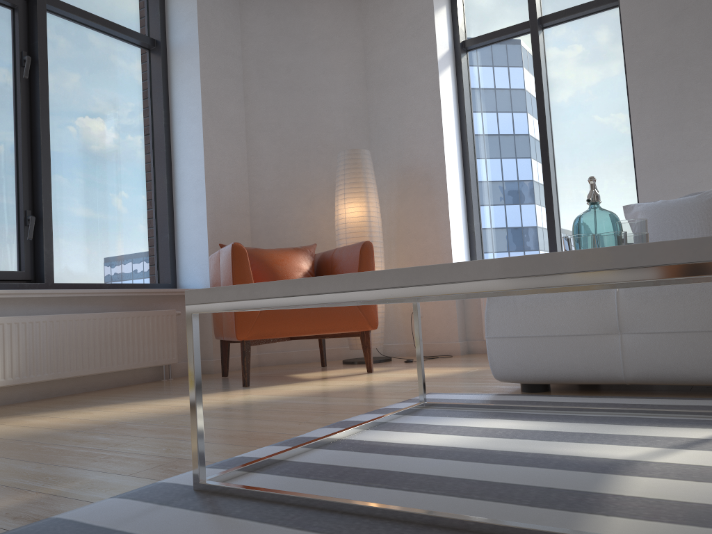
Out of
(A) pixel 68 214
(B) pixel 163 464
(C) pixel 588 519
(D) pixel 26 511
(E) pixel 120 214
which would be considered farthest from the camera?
(E) pixel 120 214

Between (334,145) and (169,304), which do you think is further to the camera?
(334,145)

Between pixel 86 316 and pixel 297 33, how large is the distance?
280cm

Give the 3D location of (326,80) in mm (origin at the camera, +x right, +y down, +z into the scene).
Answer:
(-239, -1507, 4978)

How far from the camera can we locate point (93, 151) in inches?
165

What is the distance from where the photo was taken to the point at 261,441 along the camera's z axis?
73.8 inches

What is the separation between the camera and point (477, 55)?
5.02 m

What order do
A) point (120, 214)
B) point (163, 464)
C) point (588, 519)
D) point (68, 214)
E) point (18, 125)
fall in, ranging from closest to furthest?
point (588, 519), point (163, 464), point (18, 125), point (68, 214), point (120, 214)

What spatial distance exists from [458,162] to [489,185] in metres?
0.32

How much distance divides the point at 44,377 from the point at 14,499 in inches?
84.3

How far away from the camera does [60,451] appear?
1909mm

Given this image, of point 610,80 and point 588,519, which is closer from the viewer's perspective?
point 588,519

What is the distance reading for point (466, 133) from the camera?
4.92 meters

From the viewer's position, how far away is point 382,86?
4960mm

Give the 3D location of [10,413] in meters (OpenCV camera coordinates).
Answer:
(-1.62, 0.69, 2.89)

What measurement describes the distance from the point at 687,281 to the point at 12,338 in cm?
311

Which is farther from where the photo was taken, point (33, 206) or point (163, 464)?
point (33, 206)

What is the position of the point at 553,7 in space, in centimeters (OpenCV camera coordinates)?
(150, -197, 470)

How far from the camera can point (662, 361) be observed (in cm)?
216

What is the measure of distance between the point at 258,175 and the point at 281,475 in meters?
3.64

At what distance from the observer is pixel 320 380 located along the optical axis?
3.44 meters

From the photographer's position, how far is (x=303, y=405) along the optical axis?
2544 mm

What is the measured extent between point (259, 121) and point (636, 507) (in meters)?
4.28
